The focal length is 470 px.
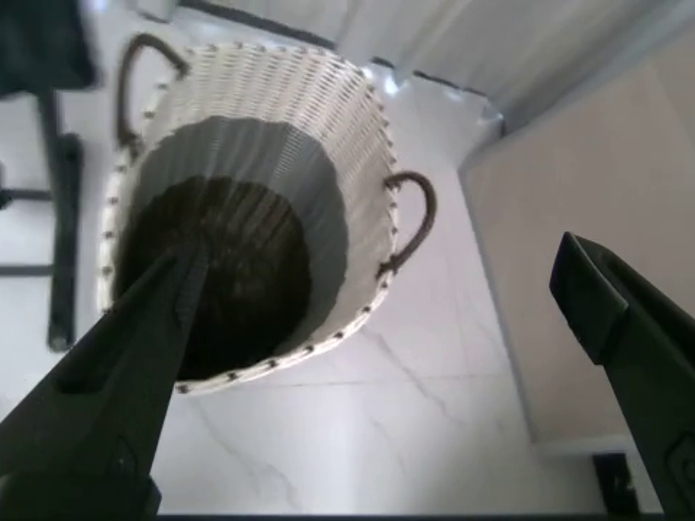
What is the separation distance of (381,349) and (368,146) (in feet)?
1.664

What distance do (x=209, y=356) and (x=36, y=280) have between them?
1.038 ft

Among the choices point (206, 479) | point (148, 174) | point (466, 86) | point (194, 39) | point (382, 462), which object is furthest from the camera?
point (466, 86)

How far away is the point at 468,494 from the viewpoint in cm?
100.7

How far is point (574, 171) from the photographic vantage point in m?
1.085

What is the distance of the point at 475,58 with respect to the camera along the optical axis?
136.7cm

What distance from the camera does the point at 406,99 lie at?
4.492ft

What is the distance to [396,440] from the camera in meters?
0.972

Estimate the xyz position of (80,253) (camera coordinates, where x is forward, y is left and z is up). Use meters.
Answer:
(0.821, 0.476, 0.011)

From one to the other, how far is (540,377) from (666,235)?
0.423m

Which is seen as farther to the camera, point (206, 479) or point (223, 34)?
point (223, 34)

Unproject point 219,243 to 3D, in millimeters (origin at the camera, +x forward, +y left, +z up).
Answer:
(914, 253, 32)

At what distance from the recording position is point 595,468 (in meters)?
1.191

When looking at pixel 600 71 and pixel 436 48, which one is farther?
pixel 436 48

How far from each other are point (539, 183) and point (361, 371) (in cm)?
63.6

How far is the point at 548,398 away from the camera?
3.638 ft

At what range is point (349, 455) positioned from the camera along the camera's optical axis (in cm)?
91.7

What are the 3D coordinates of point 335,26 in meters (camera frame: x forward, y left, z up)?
(1.238, 0.035, 0.621)

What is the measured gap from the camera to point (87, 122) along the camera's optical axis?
0.922 metres

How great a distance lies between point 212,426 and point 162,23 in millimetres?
909

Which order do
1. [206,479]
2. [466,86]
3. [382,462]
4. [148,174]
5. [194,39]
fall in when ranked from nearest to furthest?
[148,174] < [206,479] < [382,462] < [194,39] < [466,86]

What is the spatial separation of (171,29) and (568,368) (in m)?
1.216

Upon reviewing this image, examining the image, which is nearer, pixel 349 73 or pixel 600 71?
pixel 349 73
